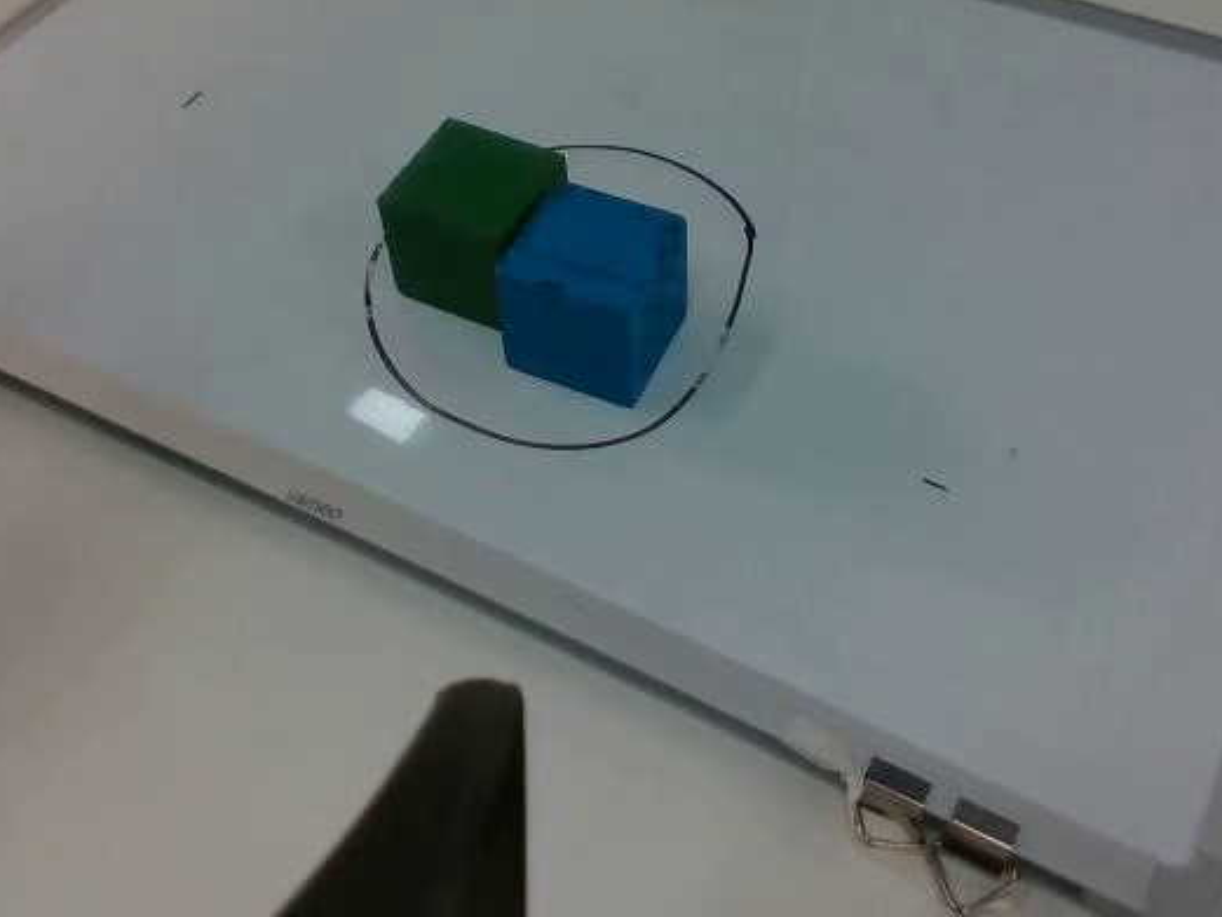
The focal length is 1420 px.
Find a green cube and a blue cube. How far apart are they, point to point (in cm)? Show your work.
Green cube: pixel (472, 188), depth ≈ 49.5 cm
Blue cube: pixel (592, 282), depth ≈ 46.2 cm
Offset across the image ≈ 5.4 cm
Depth offset = 49.5 − 46.2 = 3.3 cm
Total distance = √(offset across the image² + depth offset²) = √(5.4² + 3.3²) = 6.3 cm
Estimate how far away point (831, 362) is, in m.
0.50
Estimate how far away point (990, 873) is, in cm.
38.8
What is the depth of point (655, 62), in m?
0.62
